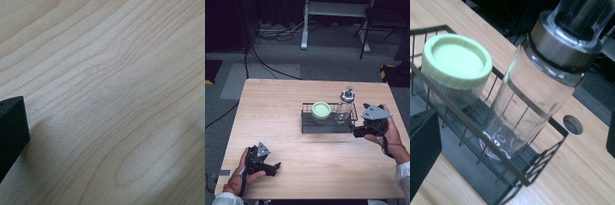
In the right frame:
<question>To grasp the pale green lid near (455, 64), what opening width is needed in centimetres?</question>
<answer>7.3 centimetres.</answer>
